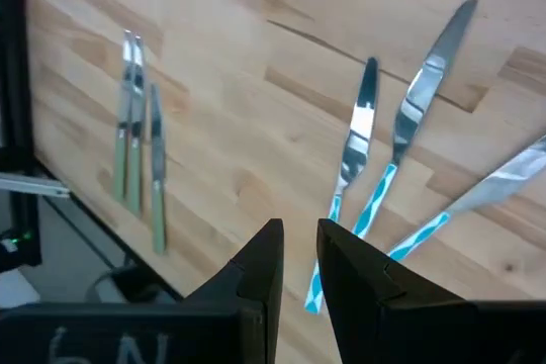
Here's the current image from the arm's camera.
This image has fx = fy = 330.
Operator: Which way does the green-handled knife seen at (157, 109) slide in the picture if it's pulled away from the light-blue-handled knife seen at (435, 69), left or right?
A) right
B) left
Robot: B
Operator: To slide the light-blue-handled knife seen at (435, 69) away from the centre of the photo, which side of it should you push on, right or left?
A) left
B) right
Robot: A
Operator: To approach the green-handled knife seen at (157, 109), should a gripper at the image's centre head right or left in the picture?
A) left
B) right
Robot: A
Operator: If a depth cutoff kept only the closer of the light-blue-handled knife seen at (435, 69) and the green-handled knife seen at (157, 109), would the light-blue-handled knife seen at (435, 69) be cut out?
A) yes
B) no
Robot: B
